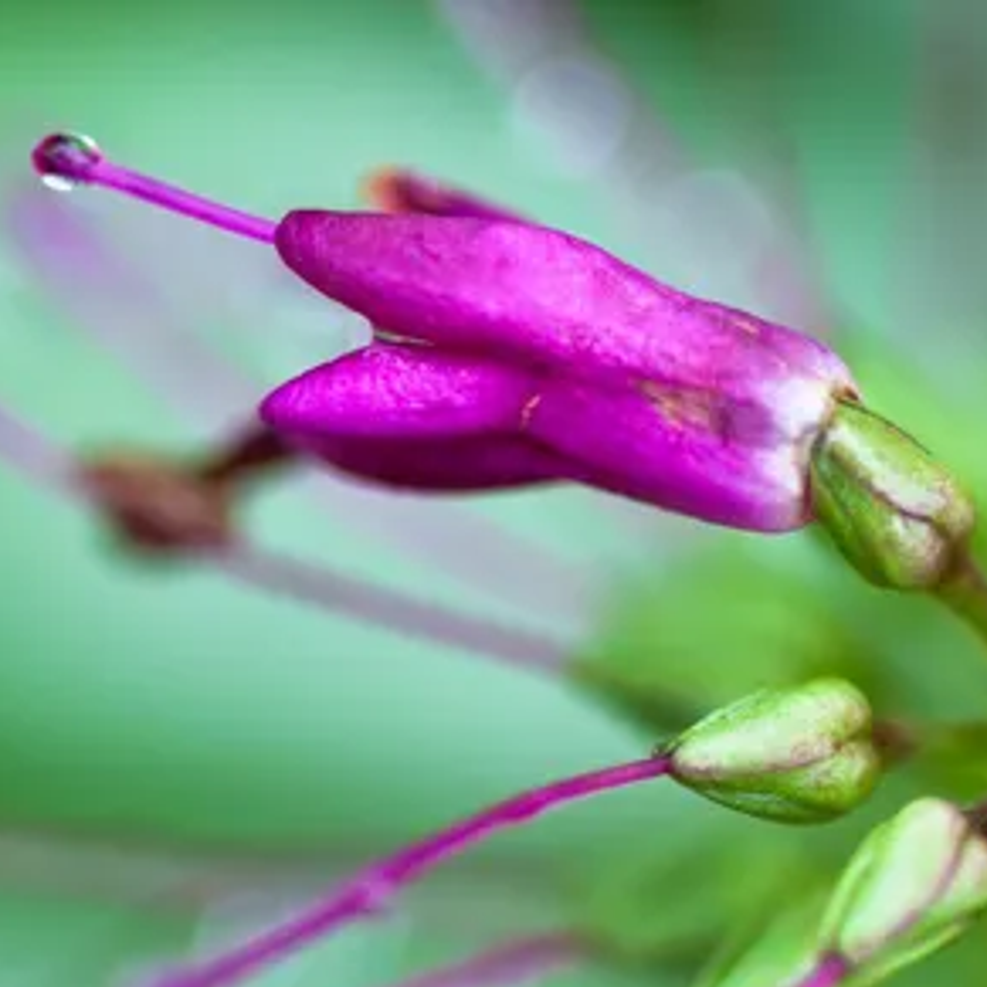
* **length of the purple petal at [540, 300]:** 0.012 metres.
* **the purple tip of stem at [361, 900] distance to camera:** 0.096 metres.
